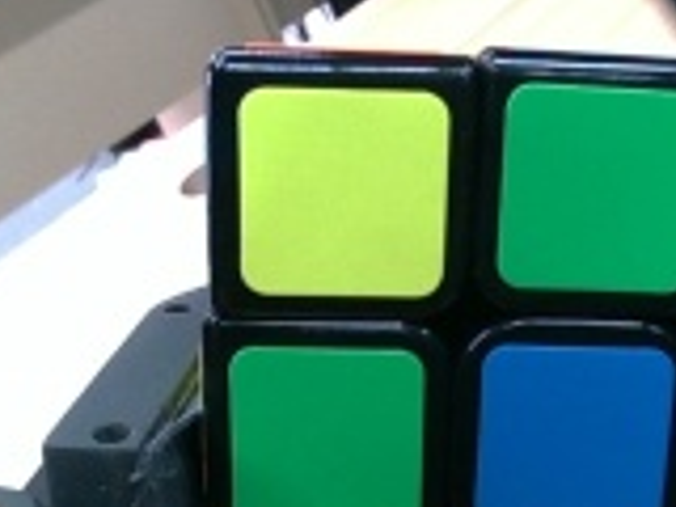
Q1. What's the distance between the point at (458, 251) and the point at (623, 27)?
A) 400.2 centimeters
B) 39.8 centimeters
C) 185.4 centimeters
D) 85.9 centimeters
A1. B)

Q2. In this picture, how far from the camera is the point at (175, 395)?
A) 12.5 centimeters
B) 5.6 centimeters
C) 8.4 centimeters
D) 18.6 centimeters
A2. C)

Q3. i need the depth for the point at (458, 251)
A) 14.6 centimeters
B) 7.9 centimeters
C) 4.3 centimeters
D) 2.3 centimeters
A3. B)

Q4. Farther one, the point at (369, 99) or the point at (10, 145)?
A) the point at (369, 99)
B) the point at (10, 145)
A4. B)

